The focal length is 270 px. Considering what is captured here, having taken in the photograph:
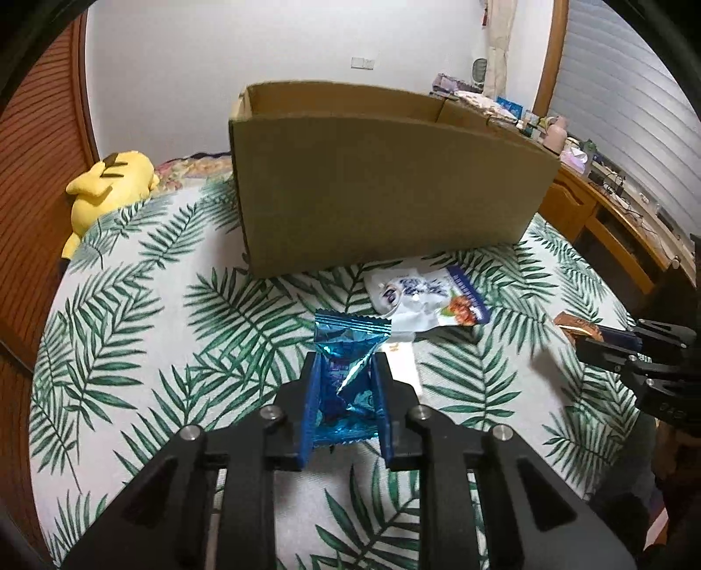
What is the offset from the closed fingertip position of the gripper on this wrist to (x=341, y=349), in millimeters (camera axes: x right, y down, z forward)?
(-3, -7, -4)

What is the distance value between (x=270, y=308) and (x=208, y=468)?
0.135 metres

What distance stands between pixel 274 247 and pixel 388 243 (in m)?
0.092

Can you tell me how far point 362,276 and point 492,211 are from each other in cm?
14.2

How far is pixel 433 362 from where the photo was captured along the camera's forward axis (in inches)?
6.75

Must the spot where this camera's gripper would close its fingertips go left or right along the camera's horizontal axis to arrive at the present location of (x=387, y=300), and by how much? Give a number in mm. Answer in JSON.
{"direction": "right", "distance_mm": 28}

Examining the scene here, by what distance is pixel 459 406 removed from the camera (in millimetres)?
151

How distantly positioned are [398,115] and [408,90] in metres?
1.921

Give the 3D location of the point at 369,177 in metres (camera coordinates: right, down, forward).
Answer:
(0.013, -0.073, 0.161)

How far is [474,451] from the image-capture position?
0.063 meters

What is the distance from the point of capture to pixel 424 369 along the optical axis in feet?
0.549

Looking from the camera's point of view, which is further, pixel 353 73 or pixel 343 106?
pixel 353 73

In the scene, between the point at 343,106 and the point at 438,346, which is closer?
the point at 438,346

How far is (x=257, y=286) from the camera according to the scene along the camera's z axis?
199mm

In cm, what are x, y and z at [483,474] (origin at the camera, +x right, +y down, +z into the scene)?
(4.1, 5.6, 6.0)

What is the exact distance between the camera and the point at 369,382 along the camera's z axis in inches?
4.65

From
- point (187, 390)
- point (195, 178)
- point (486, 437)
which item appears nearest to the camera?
point (486, 437)

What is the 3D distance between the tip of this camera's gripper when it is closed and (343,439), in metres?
0.039

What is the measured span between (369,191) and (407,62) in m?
2.161

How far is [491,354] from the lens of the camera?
0.179 meters

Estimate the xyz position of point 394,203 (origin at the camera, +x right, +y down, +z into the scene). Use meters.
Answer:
(0.033, -0.063, 0.184)

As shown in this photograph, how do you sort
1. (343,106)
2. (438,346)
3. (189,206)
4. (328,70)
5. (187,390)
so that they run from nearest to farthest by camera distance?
(187,390) → (438,346) → (189,206) → (343,106) → (328,70)

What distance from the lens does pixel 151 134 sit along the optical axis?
4.075ft

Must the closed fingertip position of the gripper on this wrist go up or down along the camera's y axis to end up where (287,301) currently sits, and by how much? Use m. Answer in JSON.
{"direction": "up", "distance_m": 0.028}

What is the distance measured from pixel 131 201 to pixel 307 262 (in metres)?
0.798

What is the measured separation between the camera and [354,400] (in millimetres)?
114

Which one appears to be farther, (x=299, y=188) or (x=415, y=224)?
(x=415, y=224)
